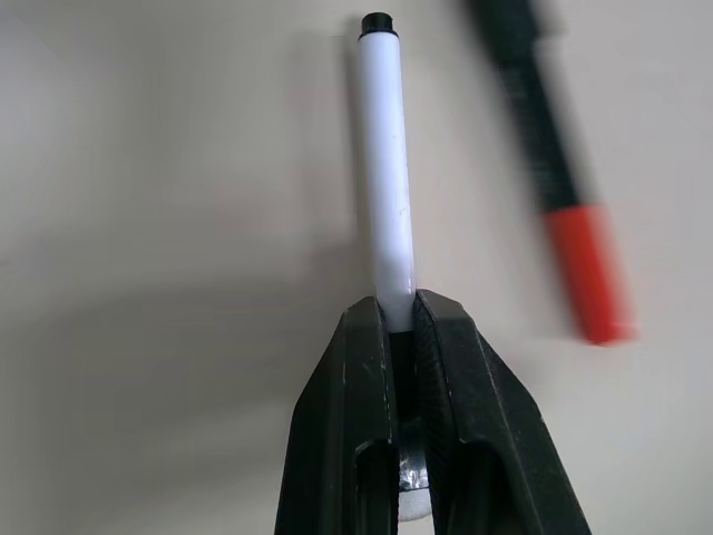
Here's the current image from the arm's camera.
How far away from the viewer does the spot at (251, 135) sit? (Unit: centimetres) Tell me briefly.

The range from the camera to the spot at (251, 135) is 10.1 centimetres.

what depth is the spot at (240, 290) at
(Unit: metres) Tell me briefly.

The depth of the spot at (240, 290) is 0.099 metres.

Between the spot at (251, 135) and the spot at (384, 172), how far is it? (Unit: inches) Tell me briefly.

The estimated distance from the spot at (251, 135) to the spot at (384, 172) is 1.3 inches.

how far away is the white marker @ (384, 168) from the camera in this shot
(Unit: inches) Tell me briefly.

From the lens, the white marker @ (384, 168) is about 3.6 inches away.

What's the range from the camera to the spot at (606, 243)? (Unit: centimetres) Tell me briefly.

Looking through the camera, the spot at (606, 243) is about 10.5 centimetres away.

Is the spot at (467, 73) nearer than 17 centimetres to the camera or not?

yes

